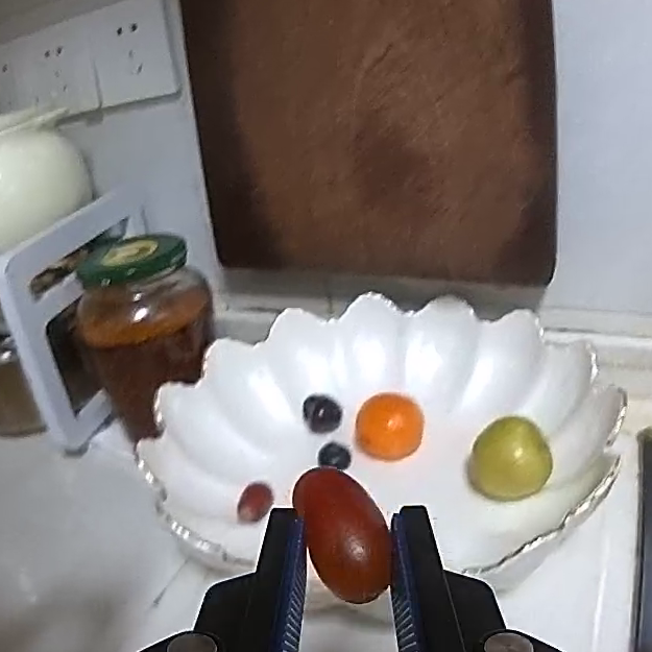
The breadth of the green fruit is about 1.8 inches.
The picture puts the blueberry located at (x=322, y=414) at a depth of 17.4 inches.
Of the green fruit and the scalloped white bowl, the one with the larger depth is the scalloped white bowl.
